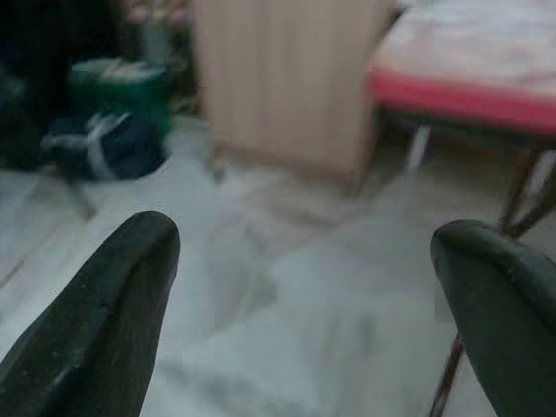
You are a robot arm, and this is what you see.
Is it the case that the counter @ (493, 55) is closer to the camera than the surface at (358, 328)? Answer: Yep.
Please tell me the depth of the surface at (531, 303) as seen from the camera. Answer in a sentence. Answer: The surface at (531, 303) sits about 67 millimeters away.
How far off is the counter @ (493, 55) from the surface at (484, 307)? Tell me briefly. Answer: Around 298 millimeters, point to point.
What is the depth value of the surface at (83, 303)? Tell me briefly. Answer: 64 millimeters.
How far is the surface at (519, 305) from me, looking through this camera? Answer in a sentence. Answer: The camera is 69 millimeters from the surface at (519, 305).
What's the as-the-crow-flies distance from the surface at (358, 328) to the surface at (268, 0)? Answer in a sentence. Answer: It comes to 868 millimeters.
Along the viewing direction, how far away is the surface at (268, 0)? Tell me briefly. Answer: Close to 1058 millimeters.
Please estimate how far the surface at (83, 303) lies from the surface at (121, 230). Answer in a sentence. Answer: They're about 27 millimeters apart.
